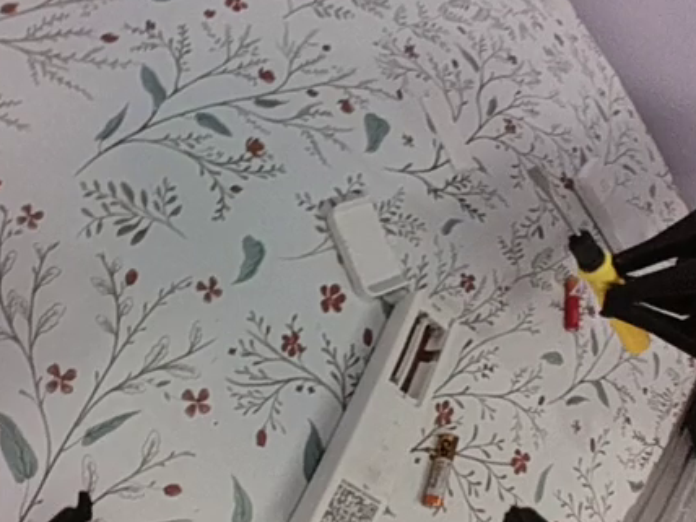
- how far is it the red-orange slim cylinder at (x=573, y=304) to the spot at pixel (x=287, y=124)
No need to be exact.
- It's about 25 centimetres.
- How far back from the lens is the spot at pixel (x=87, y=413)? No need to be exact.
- 21 centimetres from the camera.
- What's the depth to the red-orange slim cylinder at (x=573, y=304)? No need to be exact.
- Estimated at 40 centimetres.
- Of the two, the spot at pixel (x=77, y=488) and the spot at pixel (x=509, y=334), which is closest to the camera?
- The spot at pixel (x=77, y=488) is in front.
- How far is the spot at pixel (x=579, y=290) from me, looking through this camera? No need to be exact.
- The depth is 41 centimetres.
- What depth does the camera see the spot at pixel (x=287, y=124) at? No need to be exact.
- 32 centimetres from the camera.
